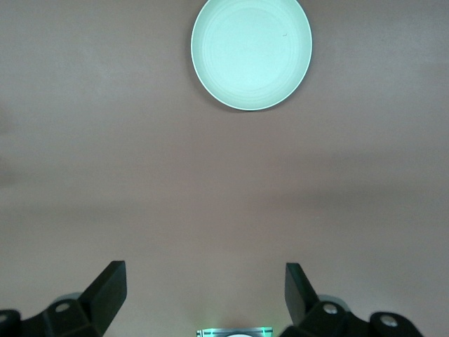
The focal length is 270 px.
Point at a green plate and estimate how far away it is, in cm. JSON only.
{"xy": [251, 53], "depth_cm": 52.6}
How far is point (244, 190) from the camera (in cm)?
60.0
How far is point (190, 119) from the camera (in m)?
0.561
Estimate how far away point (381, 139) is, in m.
0.574
